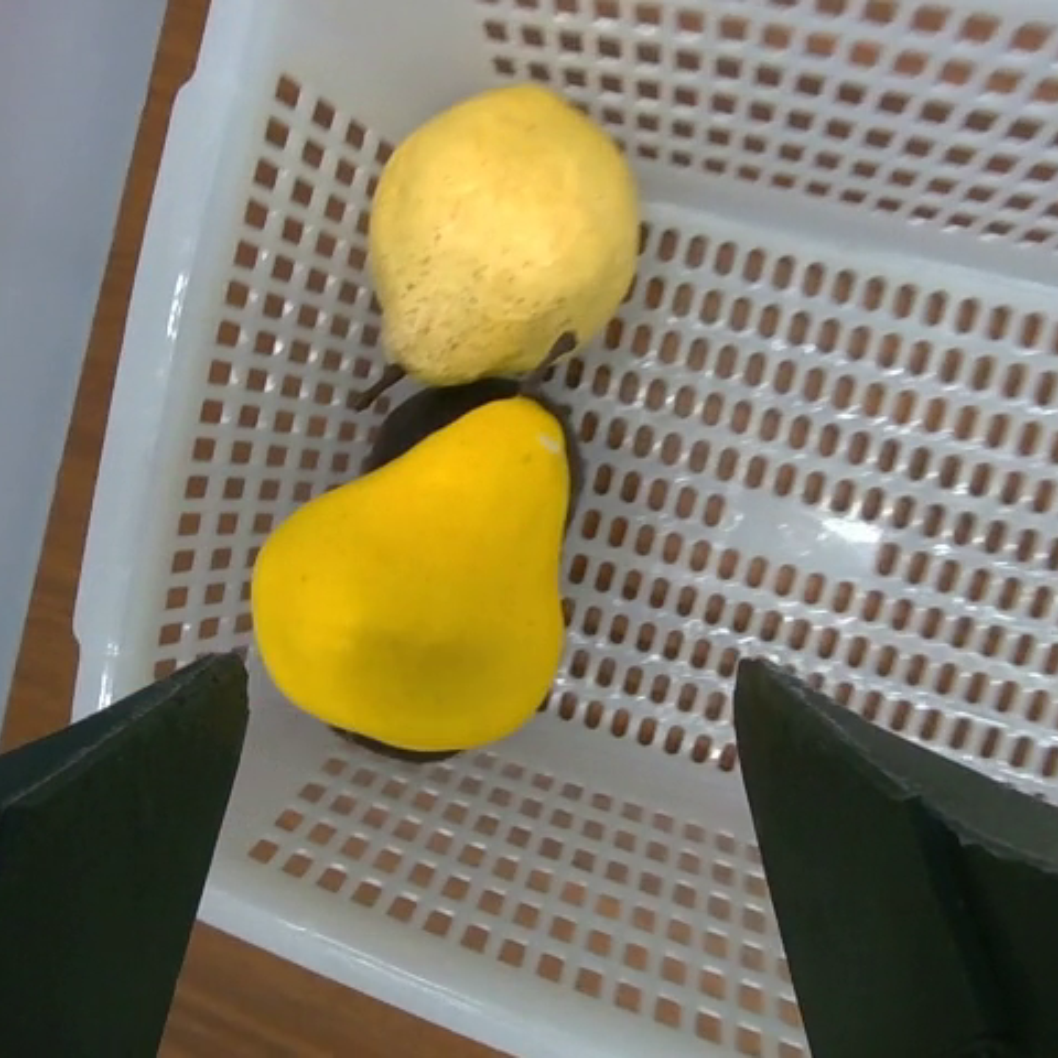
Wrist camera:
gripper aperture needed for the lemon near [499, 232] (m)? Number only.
0.075
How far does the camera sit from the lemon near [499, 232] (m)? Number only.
0.215
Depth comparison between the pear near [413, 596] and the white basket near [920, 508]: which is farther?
white basket
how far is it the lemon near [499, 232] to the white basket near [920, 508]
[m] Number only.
0.157
